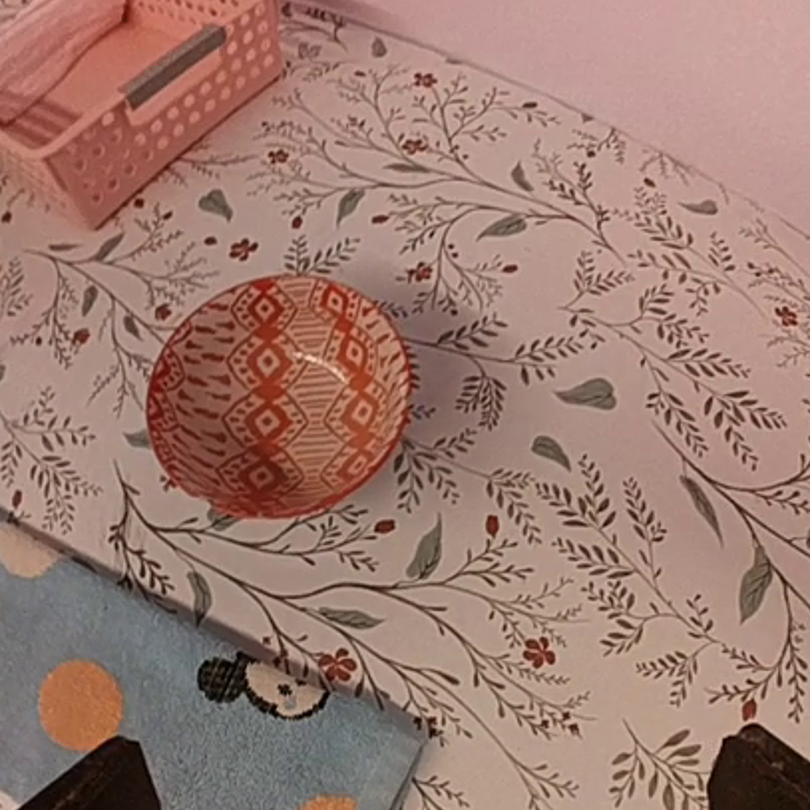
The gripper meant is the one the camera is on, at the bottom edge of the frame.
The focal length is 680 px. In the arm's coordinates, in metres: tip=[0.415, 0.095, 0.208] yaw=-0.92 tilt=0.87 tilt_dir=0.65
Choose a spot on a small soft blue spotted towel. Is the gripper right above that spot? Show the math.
Small soft blue spotted towel: at (8, 649)
Spot straight below the gripper: (438, 744)
Gap right in the picture ≈ -0.211 m
Gap up in the picture ≈ 0.034 m
Picture right, in the arm's axes = (cos(yaw), sin(yaw)) = (cos(-0.92), sin(-0.92)) = (0.606, -0.796)
Picture up, in the arm's axes = (-sin(yaw), cos(yaw)) = (0.796, 0.606)
Move = gap right · picture right + gap up · picture up = -0.211 · (0.606, -0.796) + 0.034 · (0.796, 0.606) = (-0.101, 0.189) m
Goal = tip + move = (0.415, 0.095) + (-0.101, 0.189) = (0.314, 0.284) m
Length of the move = √((-0.101)² + 0.189²) = 0.214 m
Lined up (within 0.02 m)? 0.214 ≥ 0.02, so no
